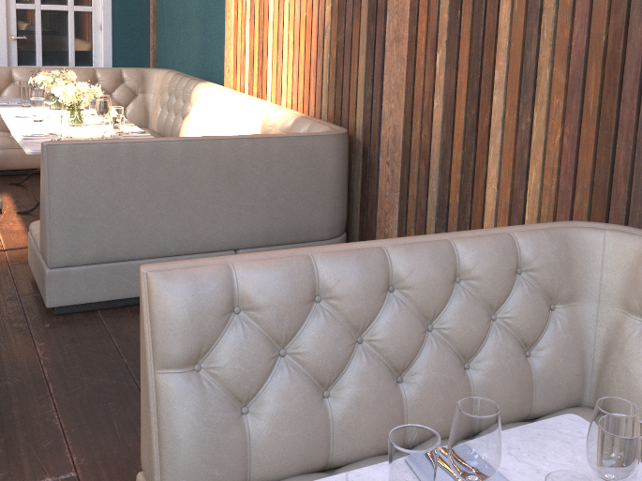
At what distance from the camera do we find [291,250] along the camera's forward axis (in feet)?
7.91

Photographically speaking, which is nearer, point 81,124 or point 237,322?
point 237,322

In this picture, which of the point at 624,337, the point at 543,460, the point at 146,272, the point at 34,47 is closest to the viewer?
the point at 543,460

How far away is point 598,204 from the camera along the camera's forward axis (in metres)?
3.08

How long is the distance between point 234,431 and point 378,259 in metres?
0.62

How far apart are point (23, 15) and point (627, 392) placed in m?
7.76

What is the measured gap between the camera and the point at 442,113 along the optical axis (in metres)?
3.99

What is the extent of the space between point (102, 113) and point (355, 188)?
1610mm

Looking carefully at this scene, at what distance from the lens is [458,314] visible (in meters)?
2.54

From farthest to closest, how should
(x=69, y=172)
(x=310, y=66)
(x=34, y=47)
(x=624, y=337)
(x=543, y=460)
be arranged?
1. (x=34, y=47)
2. (x=310, y=66)
3. (x=69, y=172)
4. (x=624, y=337)
5. (x=543, y=460)

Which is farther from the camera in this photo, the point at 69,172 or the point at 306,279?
the point at 69,172

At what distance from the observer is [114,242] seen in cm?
420

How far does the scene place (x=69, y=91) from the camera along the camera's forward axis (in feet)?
17.9

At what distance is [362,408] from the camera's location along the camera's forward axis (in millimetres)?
2390

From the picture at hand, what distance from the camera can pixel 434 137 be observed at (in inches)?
160

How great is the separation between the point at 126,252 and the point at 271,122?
1620 mm

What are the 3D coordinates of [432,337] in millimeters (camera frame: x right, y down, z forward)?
(338, 290, 2527)

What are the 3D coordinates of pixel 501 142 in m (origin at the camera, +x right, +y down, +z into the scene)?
(0.80, -0.43, 3.59)

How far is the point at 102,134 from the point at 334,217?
62.2 inches

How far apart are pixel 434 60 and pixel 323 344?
2103mm

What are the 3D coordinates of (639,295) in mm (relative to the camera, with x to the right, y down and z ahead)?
(1018, 178, 2617)

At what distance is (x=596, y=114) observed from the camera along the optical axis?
303 cm

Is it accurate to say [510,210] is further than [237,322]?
Yes
